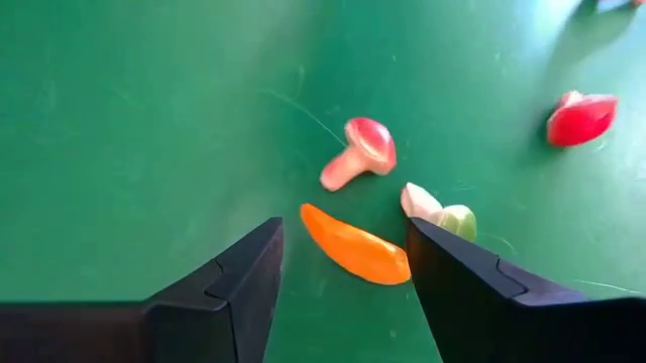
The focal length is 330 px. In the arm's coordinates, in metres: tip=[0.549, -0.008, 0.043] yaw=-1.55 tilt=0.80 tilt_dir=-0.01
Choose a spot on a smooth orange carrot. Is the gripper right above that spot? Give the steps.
Smooth orange carrot: pixel (354, 246)
Where the gripper would land: (343, 257)
Offset right in the image: about 0.005 m
Offset up in the image: about 0.004 m
Image right, in the arm's axes = (cos(yaw), sin(yaw)) = (cos(-1.55), sin(-1.55)) = (0.021, -1.000)
Image up, in the arm's axes = (-sin(yaw), cos(yaw)) = (1.000, 0.021)
Move = offset right * image right + offset up * image up = 0.005 * (0.021, -1.000) + 0.004 * (1.000, 0.021) = (0.004, -0.005) m
New position = tip + move = (0.549, -0.008) + (0.004, -0.005) = (0.553, -0.013) m
Length of the move = sqrt(0.004^2 + (-0.005)^2) = 0.006 m
Lined up (within 0.02 m)? 0.006 < 0.02, so yes
